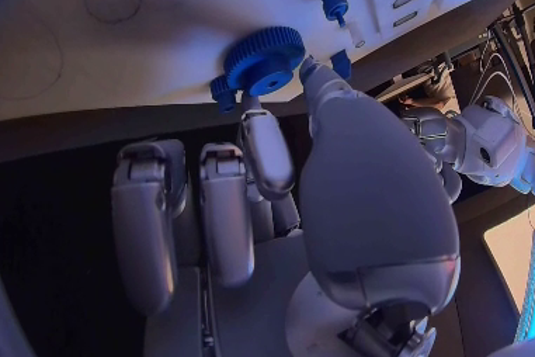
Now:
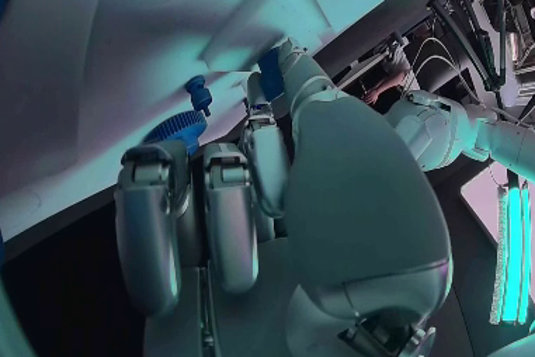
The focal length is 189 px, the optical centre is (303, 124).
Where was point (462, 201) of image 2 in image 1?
[484, 247]
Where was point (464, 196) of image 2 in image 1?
[487, 241]
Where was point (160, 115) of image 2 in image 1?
[269, 16]
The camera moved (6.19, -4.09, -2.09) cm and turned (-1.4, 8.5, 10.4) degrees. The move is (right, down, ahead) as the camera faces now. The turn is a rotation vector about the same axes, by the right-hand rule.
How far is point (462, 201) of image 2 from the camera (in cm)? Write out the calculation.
Same point in image 1: (484, 247)
Lens distortion: too large to triangulate
Depth by eye ≈ 164.7 cm
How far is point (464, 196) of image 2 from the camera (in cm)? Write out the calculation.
Same point in image 1: (487, 241)
Lens distortion: too large to triangulate
Depth by eye ≈ 165.1 cm
